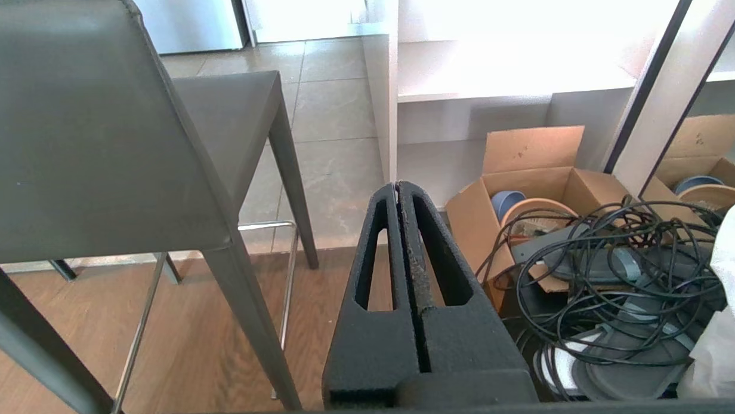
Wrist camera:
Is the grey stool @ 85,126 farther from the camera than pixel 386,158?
no
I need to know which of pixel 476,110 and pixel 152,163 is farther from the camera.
pixel 476,110
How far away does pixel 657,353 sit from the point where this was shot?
52.9 centimeters
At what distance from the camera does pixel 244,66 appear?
223.3 centimeters
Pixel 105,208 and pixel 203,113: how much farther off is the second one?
21.7 centimeters
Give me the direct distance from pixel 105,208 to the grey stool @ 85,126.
9.4 centimeters
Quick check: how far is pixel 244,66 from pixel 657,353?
228.4 centimeters
